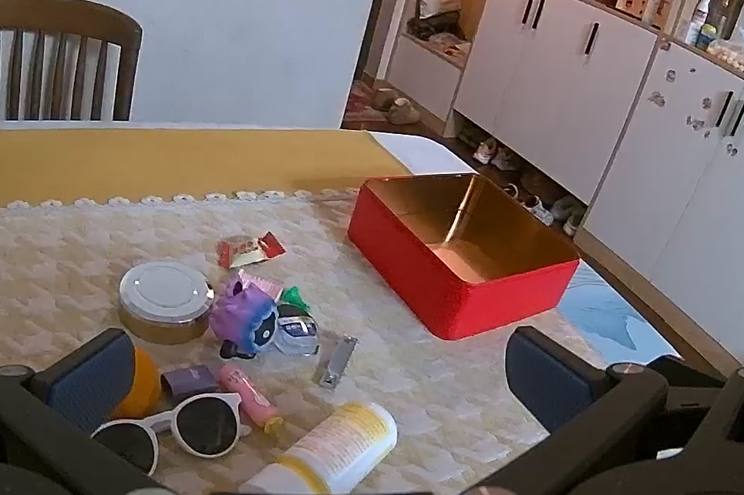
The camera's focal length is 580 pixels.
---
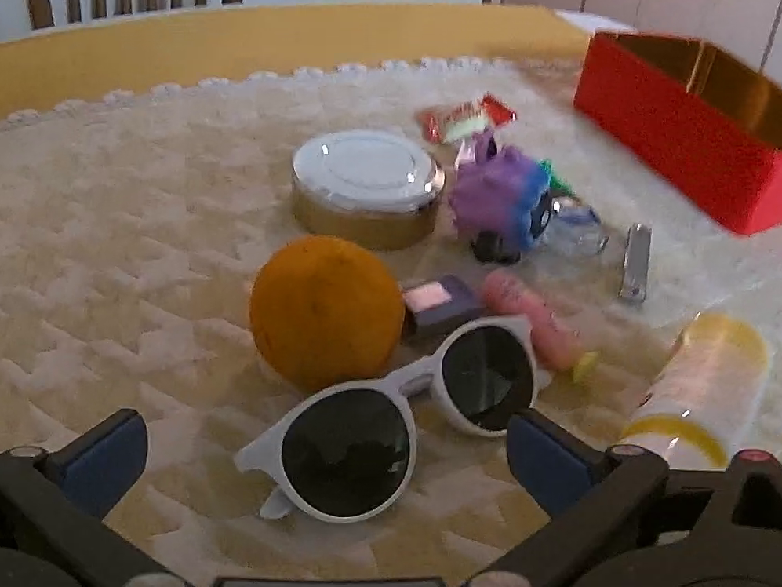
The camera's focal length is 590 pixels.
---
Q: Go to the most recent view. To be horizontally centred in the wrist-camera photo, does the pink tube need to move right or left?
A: left
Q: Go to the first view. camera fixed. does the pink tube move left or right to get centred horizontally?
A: right
